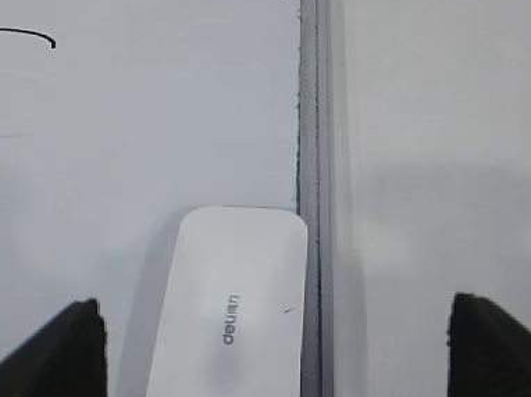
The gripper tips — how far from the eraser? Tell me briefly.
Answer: Straight-line range from the fingertips to the eraser: 162 mm.
